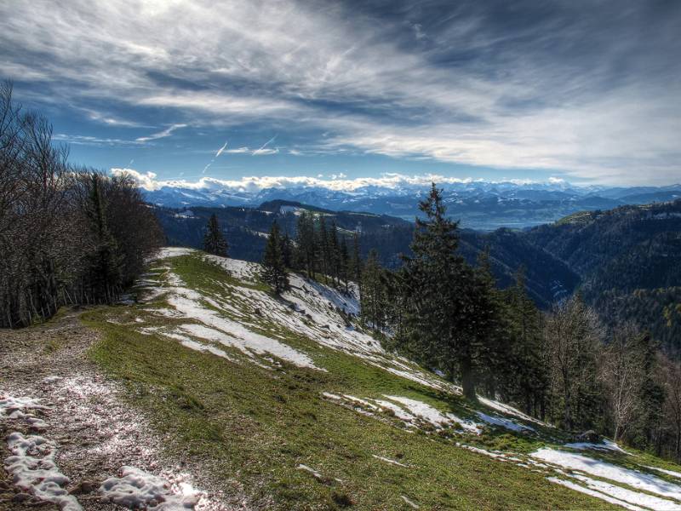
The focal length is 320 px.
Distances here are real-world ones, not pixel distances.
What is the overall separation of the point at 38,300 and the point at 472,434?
46.3m

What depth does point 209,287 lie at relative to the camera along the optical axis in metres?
55.4

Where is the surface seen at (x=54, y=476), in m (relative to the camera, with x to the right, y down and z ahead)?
(-6.27, 4.85, 7.06)

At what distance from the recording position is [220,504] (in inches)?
292

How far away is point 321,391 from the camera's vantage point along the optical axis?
22891 mm

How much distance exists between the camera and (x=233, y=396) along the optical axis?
15078 mm

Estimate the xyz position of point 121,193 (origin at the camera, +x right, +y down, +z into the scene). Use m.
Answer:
(-41.86, -11.79, 61.44)

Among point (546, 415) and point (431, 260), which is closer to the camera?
point (431, 260)

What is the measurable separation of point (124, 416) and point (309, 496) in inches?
258

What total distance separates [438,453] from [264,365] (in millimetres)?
14716

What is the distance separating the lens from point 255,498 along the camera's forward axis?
7777 millimetres

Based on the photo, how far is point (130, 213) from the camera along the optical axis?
57.7 m

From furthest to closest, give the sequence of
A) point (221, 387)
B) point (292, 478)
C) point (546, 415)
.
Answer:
point (546, 415) → point (221, 387) → point (292, 478)

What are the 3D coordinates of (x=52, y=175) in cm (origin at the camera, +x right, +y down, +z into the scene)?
(-3183, -879, 3553)

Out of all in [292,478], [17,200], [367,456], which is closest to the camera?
[292,478]

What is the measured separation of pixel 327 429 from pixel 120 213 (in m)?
57.1

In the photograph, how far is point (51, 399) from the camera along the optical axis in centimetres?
1079

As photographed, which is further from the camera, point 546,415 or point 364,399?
point 546,415

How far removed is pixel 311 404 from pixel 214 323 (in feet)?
68.1

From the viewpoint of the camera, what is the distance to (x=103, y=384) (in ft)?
40.2

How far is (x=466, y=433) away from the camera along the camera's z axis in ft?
68.8

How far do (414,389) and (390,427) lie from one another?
11637mm

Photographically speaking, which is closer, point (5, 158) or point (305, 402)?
point (305, 402)
